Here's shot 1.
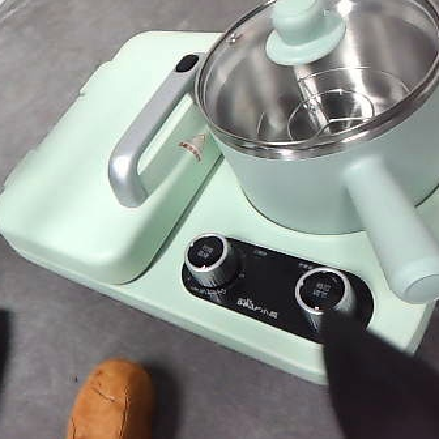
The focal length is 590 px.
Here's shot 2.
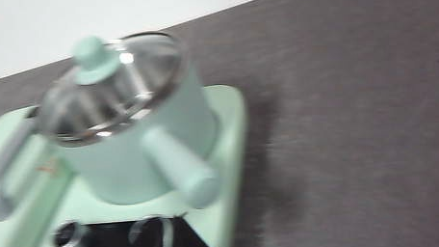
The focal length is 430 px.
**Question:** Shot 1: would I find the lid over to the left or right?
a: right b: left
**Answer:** a

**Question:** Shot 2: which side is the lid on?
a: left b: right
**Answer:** a

